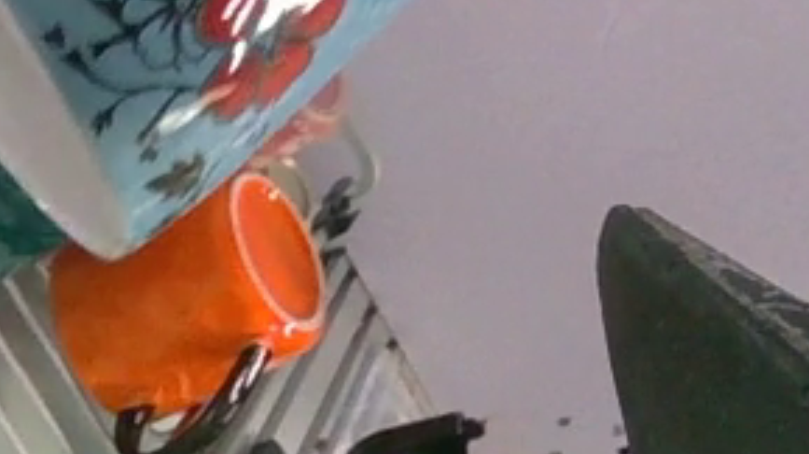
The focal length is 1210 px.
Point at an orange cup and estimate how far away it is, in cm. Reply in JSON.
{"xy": [214, 290], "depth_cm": 45.8}
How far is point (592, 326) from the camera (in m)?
0.811
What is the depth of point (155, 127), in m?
0.154
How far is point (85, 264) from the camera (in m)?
0.486
